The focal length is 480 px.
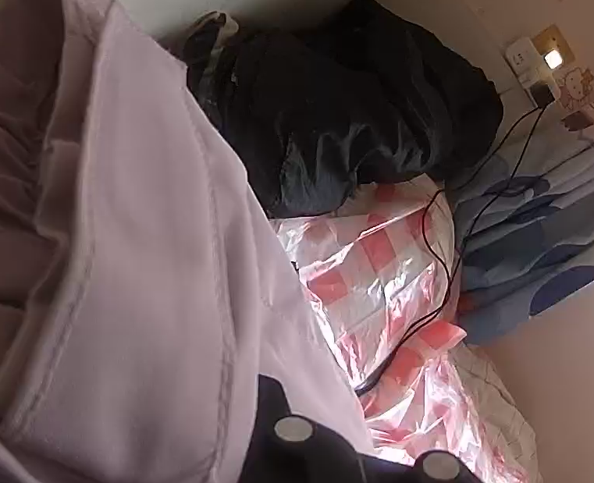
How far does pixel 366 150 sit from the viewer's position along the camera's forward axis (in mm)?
508

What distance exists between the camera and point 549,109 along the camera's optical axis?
0.879m

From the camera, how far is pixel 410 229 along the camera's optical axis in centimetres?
68.7

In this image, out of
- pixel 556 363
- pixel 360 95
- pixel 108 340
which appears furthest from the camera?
pixel 556 363

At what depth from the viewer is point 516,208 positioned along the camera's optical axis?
891 mm

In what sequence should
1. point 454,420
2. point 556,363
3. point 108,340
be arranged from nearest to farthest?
point 108,340
point 454,420
point 556,363

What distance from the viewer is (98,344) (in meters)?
0.062

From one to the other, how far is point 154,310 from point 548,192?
951mm

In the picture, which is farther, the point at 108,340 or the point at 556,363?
the point at 556,363

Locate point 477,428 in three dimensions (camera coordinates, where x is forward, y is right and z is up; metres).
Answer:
(0.877, 0.384, -0.368)

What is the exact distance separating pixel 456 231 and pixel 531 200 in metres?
0.172

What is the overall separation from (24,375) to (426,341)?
70.8cm

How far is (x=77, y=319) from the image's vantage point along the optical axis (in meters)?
0.060

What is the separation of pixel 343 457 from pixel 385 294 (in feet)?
1.874

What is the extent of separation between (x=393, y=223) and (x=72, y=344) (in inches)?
24.26

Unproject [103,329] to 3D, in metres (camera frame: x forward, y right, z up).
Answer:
(0.063, -0.027, -0.013)

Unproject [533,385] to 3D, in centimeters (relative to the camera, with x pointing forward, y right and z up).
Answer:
(110.4, 63.4, -36.2)

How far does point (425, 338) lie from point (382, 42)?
0.425m

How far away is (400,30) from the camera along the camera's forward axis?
607mm

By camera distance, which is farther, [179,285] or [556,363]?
[556,363]

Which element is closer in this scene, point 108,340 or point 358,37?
point 108,340

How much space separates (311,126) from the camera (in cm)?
45.6

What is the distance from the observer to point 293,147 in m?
0.445
